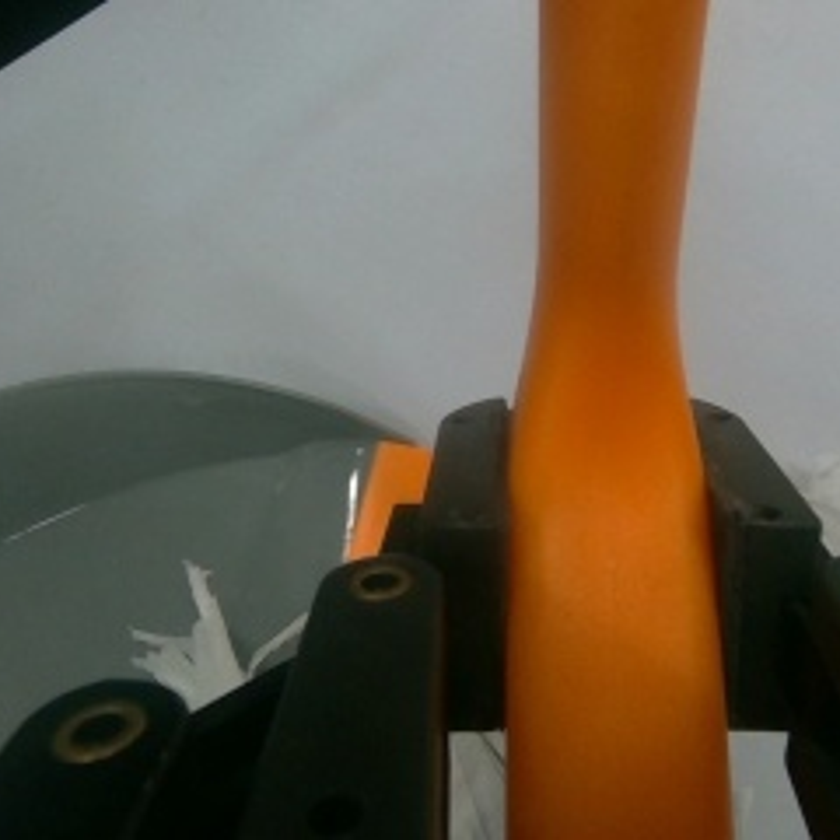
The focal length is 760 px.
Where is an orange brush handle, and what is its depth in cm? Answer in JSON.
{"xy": [610, 579], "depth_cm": 7.6}
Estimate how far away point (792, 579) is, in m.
0.075
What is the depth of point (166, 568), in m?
0.189
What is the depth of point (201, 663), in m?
0.176
